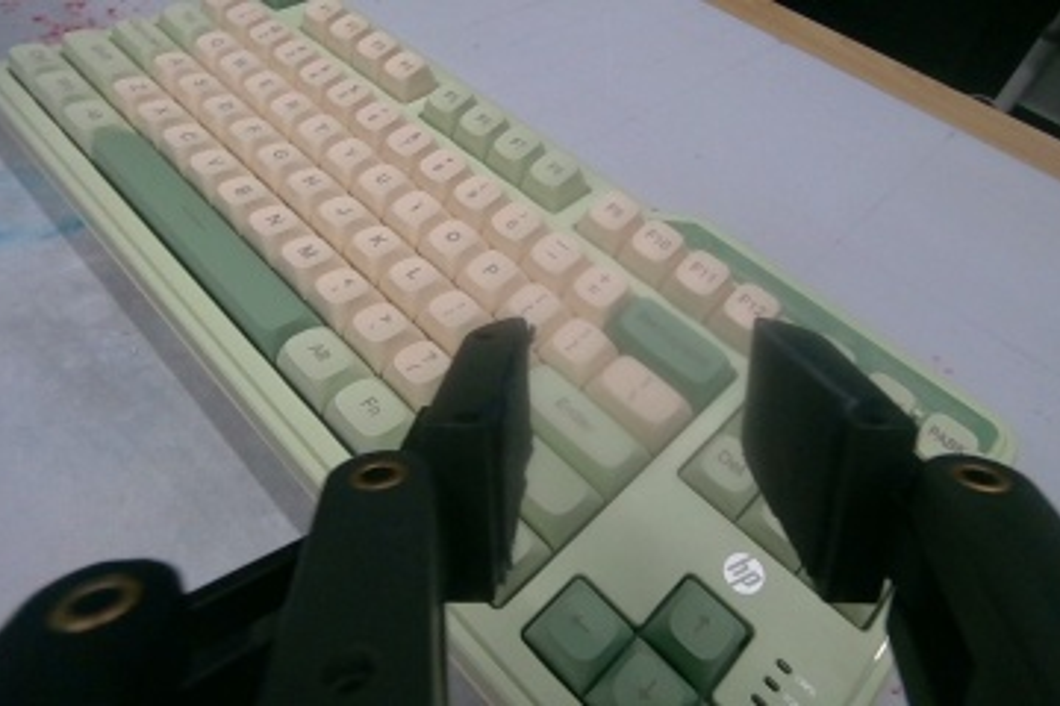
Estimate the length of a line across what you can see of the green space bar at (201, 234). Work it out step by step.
True span ≈ 1.8 cm
Edges: (177, 258), (219, 217)
Span in pixels = sqrt((219 - 177)^2 + (258 - 217)^2) = 59 px
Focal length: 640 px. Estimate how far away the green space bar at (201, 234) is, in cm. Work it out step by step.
Depth = focal length * true span / span in pixels = 640 * 1.8 / 59 = 19.5 cm
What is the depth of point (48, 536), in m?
0.163
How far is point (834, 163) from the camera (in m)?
0.324
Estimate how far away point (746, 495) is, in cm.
16.5
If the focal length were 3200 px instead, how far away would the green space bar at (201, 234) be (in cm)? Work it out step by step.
Depth = focal length * true span / span in pixels = 3200 * 1.8 / 59 = 97.6 cm
